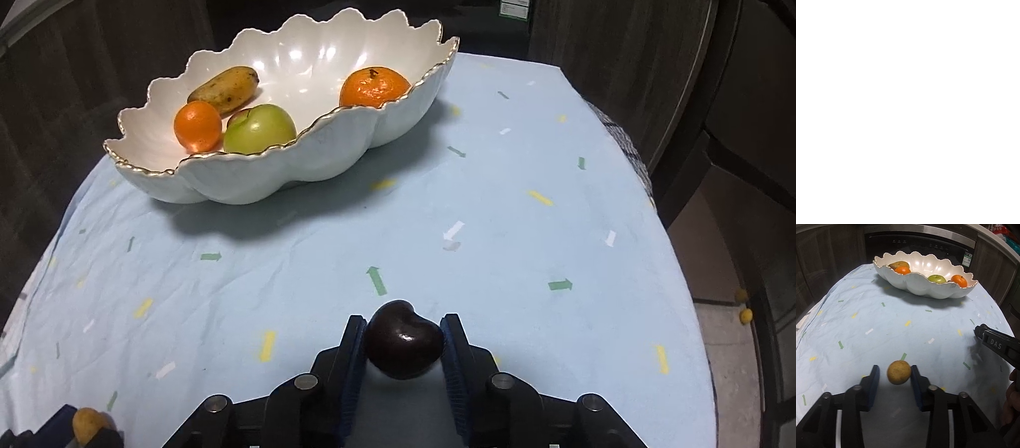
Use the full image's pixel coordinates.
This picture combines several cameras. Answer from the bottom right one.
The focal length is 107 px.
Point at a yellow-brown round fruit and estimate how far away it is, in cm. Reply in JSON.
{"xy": [899, 374], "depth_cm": 10.5}
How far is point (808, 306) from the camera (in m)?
0.30
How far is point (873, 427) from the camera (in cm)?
8.6
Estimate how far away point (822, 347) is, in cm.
14.3
